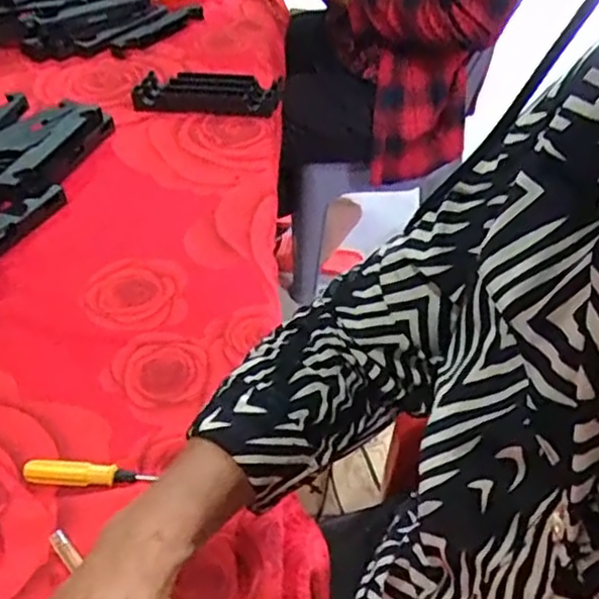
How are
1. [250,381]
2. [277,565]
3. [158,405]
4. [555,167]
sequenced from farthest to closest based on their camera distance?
1. [158,405]
2. [277,565]
3. [250,381]
4. [555,167]

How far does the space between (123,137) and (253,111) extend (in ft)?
0.591

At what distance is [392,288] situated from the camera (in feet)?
1.266

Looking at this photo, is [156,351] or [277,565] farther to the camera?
[156,351]

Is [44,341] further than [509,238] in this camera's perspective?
Yes

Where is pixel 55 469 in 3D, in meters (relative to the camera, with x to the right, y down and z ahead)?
(-0.180, 0.125, 0.485)

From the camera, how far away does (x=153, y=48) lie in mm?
1093

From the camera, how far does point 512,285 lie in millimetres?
294

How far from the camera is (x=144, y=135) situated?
35.28 inches

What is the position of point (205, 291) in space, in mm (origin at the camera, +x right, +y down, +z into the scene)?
(-93, -8, 657)

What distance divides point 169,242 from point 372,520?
35.2 centimetres

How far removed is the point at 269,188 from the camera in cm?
81.0

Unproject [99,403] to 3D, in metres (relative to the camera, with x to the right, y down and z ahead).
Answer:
(-0.164, 0.085, 0.542)

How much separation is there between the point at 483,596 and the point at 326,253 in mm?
1187

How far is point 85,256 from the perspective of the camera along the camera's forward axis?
2.251 ft

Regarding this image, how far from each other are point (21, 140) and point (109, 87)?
0.267 metres

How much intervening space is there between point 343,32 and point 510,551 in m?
1.027

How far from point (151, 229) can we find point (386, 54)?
553 millimetres

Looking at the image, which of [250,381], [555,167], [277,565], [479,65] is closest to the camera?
[555,167]

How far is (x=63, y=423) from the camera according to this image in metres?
0.523

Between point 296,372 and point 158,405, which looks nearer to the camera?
point 296,372

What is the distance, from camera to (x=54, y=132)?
80.9cm

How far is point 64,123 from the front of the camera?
0.828 meters
